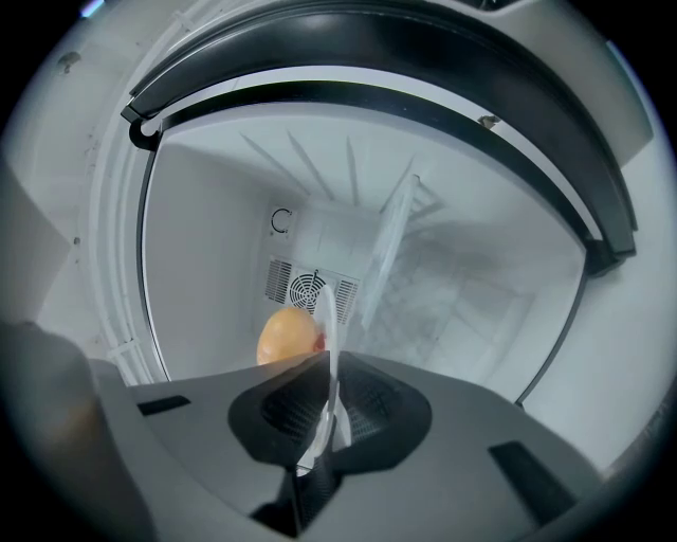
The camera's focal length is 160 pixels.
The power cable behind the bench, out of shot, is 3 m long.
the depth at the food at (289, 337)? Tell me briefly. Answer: Its depth is about 5.2 inches.
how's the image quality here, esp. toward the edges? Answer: fisheye distortion, dark blurry edges
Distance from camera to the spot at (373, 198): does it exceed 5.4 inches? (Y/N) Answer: Y
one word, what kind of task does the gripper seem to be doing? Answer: Pick-and-place
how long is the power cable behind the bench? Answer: 3 m
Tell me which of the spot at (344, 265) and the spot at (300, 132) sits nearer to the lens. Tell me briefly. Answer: The closer one is the spot at (300, 132).
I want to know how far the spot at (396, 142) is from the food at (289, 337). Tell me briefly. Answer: The distance is about 6.3 inches.
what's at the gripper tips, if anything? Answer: a rounded orange-yellow object
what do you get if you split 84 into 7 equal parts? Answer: Each part is 12.
